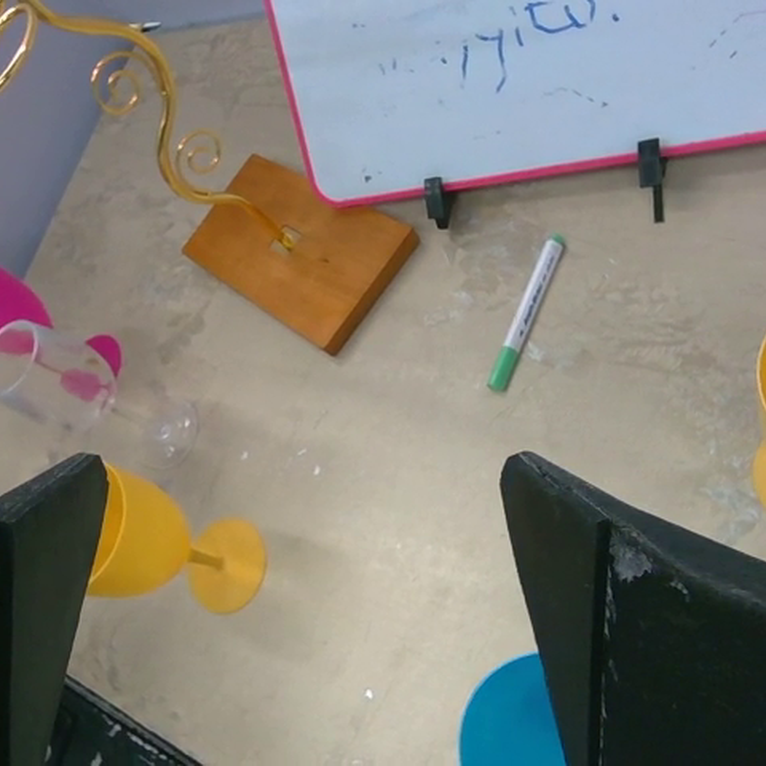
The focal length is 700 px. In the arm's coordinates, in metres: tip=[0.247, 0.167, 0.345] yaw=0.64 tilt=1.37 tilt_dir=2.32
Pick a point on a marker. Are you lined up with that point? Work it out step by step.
Marker: pixel (552, 248)
Spot straight below the gripper: (584, 626)
Error right in the picture: about 0.024 m, after correcting for the viewing angle (in raw pixels, the point is left of the landing spot)
Error up in the picture: about 0.257 m
Picture right, in the arm's axes = (cos(yaw), sin(yaw)) = (cos(0.64), sin(0.64)) = (0.802, 0.597)
Picture up, in the arm's axes = (-sin(yaw), cos(yaw)) = (-0.597, 0.802)
Move = error right * picture right + error up * picture up = 0.024 * (0.802, 0.597) + 0.257 * (-0.597, 0.802) = (-0.134, 0.220) m
Goal = tip + move = (0.247, 0.167) + (-0.134, 0.220) = (0.113, 0.387) m
Distance to move = sqrt((-0.134)^2 + 0.220^2) = 0.258 m
Lined up (within 0.02 m)? 0.258 >= 0.02, so no
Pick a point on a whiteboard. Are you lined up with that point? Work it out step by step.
Whiteboard: pixel (473, 91)
Spot straight below the gripper: (584, 626)
Error right in the picture: about 0.000 m
Error up in the picture: about 0.354 m
Picture right, in the arm's axes = (cos(yaw), sin(yaw)) = (cos(0.64), sin(0.64)) = (0.802, 0.597)
Picture up, in the arm's axes = (-sin(yaw), cos(yaw)) = (-0.597, 0.802)
Move = error right * picture right + error up * picture up = 0.000 * (0.802, 0.597) + 0.354 * (-0.597, 0.802) = (-0.211, 0.284) m
Goal = tip + move = (0.247, 0.167) + (-0.211, 0.284) = (0.036, 0.451) m
Distance to move = sqrt((-0.211)^2 + 0.284^2) = 0.354 m
Lined up (within 0.02 m)? 0.354 >= 0.02, so no
